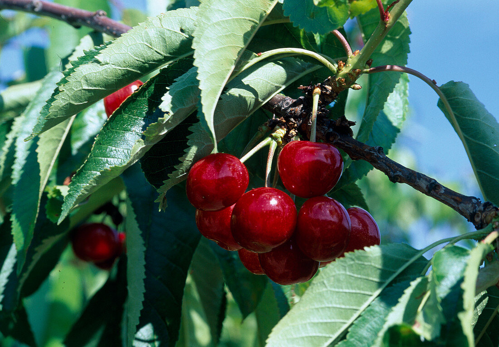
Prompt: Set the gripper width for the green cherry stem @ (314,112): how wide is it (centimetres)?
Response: 0.2 centimetres

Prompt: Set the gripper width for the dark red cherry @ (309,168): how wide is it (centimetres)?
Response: 2.3 centimetres

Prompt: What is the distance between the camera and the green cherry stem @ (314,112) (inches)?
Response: 9.8 inches

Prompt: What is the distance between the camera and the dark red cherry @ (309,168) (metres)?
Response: 0.226 metres

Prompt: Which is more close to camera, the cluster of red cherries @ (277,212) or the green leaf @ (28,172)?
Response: the cluster of red cherries

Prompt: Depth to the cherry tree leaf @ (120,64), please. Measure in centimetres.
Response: 23.7 centimetres

